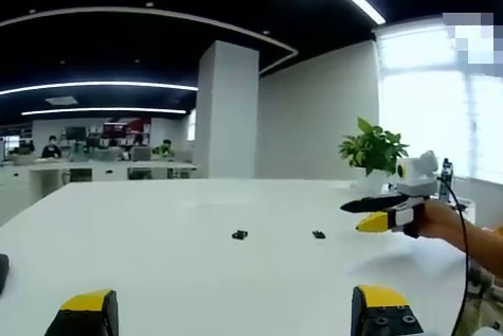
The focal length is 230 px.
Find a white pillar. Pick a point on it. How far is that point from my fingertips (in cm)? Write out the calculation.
Where the fingertips would meet: at (223, 276), depth ≈ 12.4 cm
White pillar: at (227, 112), depth ≈ 291.7 cm
Ahead = object depth − fingertip depth = 291.7 − 12.4 = 279.3 cm
Right of the fingertips ≈ -1.2 cm
Down from the fingertips ≈ -107.8 cm
Total distance = √(ahead² + right² + down²) = √(279.3² + (-1.2)² + (-107.8)²) = 299.4 cm
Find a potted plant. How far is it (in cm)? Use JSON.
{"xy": [372, 147], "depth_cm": 89.1}
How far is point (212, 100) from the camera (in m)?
2.80
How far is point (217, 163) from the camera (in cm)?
297.9
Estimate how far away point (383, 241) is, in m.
0.35
